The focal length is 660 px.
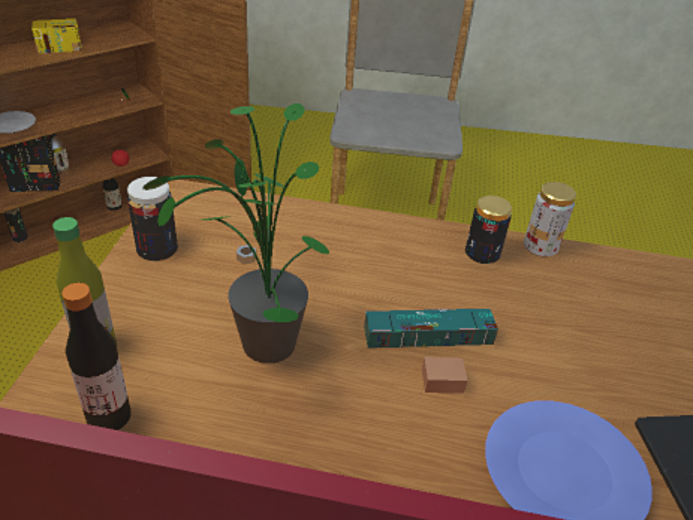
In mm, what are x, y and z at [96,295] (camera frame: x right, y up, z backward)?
(-348, -50, -911)

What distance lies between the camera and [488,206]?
116.7 cm

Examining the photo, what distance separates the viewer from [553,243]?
1.224 meters

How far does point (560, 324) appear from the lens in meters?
1.109

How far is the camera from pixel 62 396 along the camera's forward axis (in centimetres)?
92.1

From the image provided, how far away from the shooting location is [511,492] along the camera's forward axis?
2.754ft

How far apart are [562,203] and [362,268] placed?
0.368 metres

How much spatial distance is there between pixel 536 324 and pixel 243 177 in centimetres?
55.8

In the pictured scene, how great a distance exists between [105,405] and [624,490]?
0.684m

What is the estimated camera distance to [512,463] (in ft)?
2.886

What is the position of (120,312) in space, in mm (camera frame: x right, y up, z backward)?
(-366, -85, -1059)

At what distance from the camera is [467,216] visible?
2.695 m

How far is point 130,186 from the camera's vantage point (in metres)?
1.099
